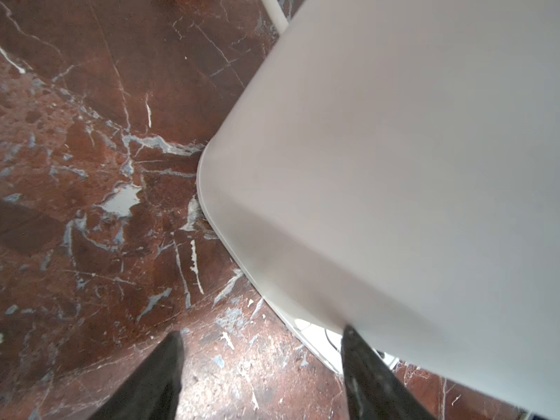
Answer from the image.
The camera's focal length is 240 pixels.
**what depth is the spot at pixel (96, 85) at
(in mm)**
The depth is 129 mm.

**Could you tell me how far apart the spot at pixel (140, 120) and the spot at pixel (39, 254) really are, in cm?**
Best guess: 8.6 cm.

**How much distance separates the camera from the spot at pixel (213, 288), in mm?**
Roughly 148 mm.

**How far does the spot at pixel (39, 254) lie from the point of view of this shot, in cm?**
Roughly 10.8 cm.

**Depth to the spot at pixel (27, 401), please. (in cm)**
That's 10.0 cm.

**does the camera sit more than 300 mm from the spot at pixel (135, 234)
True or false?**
False

